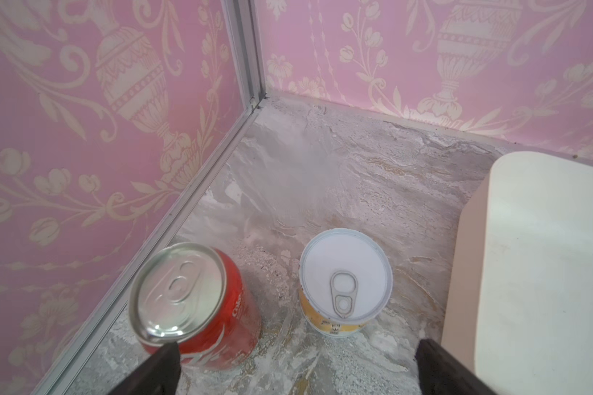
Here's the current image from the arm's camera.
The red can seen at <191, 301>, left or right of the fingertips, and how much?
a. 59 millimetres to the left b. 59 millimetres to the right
a. 59 millimetres to the left
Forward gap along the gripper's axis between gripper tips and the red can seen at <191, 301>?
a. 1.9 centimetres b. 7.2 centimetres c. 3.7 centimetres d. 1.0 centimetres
c. 3.7 centimetres
